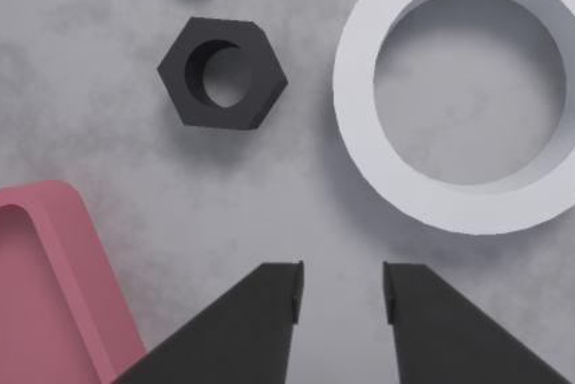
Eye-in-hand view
how far is the nut at (195, 61) off the gripper line vertically in the hand cam
Answer in centimeters.
up: 4.1 cm

20 cm forward along the gripper axis — would that still leave it short of the tray at (16, 294)?
nope

Relative to my fingertips, how far to the side is the tray at (16, 294) (centimeters)?
left: 13.3 cm

Measure the sideways offset of the nut at (195, 61) from the jaws. Answer in centimeters.
left: 5.5 cm

pointing at the surface at (132, 47): required horizontal and vertical move
Answer in centimeters.
left: 8.4 cm, up: 4.6 cm

To line the hand up with the surface at (509, 109), how far left or right, and how far up or down (centimeters)?
right: 6.5 cm, up: 2.2 cm

If I'm looking through this camera, how far away is the surface at (509, 109) (centimeters)?
roughly 18.9 cm

Estimate the left/right move needed to align the gripper with the surface at (452, 194). Answer in centimeters.
right: 3.8 cm

